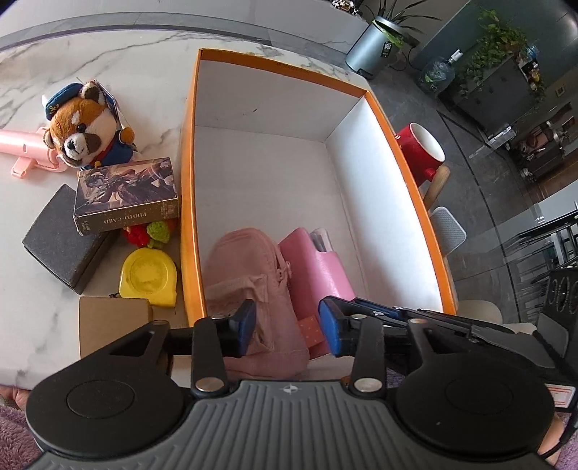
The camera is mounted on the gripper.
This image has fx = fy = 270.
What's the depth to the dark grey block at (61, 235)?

0.166 meters

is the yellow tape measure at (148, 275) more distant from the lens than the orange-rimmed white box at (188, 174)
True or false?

true

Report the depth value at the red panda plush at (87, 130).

0.157 meters

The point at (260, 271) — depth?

0.195 meters

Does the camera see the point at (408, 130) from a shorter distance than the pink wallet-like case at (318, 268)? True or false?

false

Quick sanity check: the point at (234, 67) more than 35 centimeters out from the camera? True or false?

false

